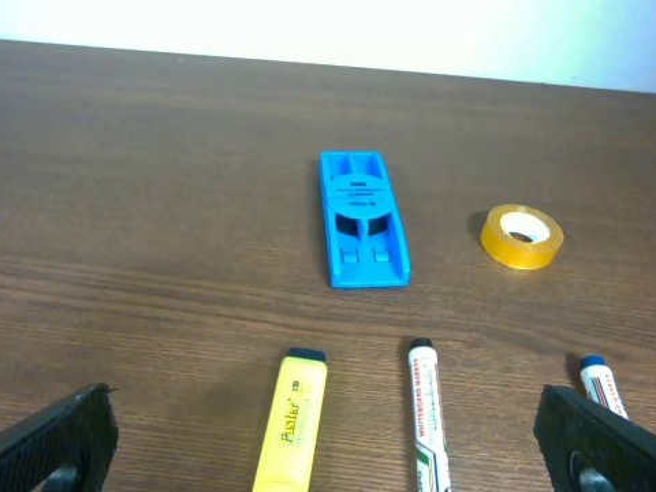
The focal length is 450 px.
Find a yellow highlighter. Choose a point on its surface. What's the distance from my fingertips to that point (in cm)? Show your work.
Where the fingertips would meet: pixel (328, 407), depth ≈ 9.5 cm
Yellow highlighter: pixel (295, 412), depth ≈ 22.7 cm
Forward = object depth - fingertip depth = 22.7 - 9.5 = 13.2 cm
Right of the fingertips ≈ -1.7 cm
Down from the fingertips ≈ 5.1 cm
Distance = √(forward² + right² + down²) = √(13.2² + (-1.7)² + 5.1²) = 14.3 cm
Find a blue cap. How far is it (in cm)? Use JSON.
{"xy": [589, 361], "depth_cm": 25.8}
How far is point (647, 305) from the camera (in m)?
0.31
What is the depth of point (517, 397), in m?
0.25
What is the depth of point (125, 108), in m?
0.47
